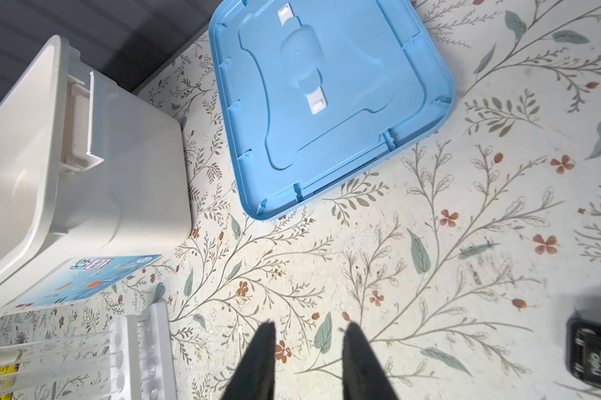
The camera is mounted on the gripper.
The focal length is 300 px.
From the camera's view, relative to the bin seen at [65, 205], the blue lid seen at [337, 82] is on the right.
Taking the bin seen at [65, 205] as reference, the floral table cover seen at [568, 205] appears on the right side in the photo.
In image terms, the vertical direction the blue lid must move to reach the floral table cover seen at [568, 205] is down.
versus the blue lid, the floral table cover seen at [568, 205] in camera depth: closer
